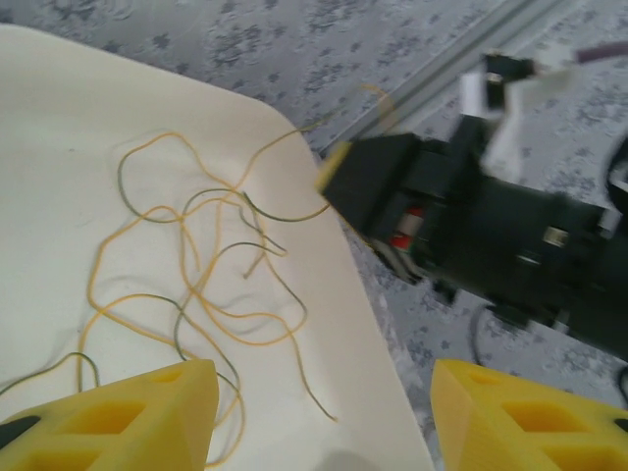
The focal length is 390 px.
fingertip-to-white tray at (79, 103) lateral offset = 164 millimetres left
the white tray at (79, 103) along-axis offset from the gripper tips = 199 millimetres
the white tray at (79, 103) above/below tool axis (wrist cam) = 42 millimetres up
